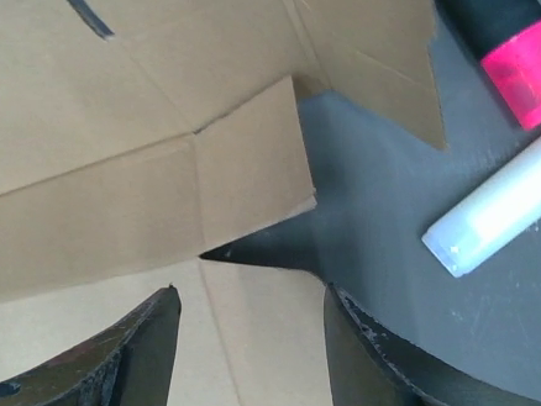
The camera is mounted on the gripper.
Where along the depth axis is the spot at pixel x=461, y=301, counting from the camera? Roughly is fine.
~20 centimeters
Check whether the spot at pixel x=471, y=315 lies at a greater depth than the spot at pixel x=331, y=369. Write 1 for yes and 0 for no.
1
How far does the spot at pixel x=283, y=247 lie from the point of view of this shot? Roughly is fine.
~22 centimeters
Depth of the spot at pixel x=484, y=124 from the viewer? Roughly is fine.
~20 centimeters
whats closer to the camera the spot at pixel x=442, y=380 or the spot at pixel x=74, y=200
the spot at pixel x=442, y=380
how far away is the spot at pixel x=461, y=301 from the spot at pixel x=283, y=247
Roughly is fine.
~8 centimeters
how far the spot at pixel x=331, y=369 from the spot at pixel x=471, y=315
Roughly is fine.
~10 centimeters
